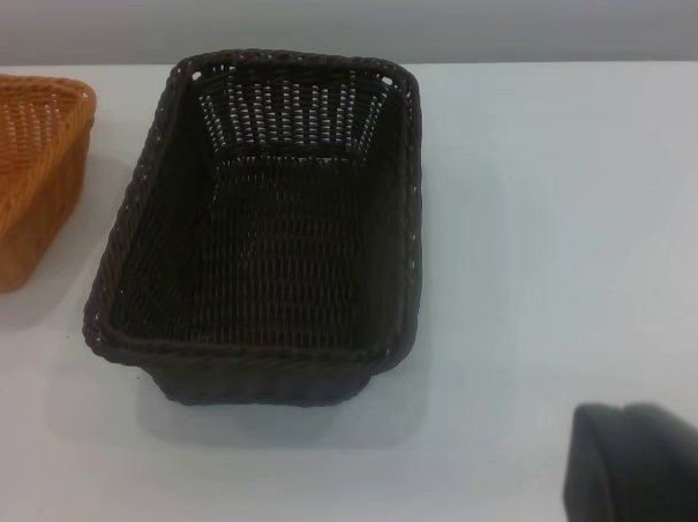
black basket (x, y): x=269, y=375
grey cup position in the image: grey cup not visible
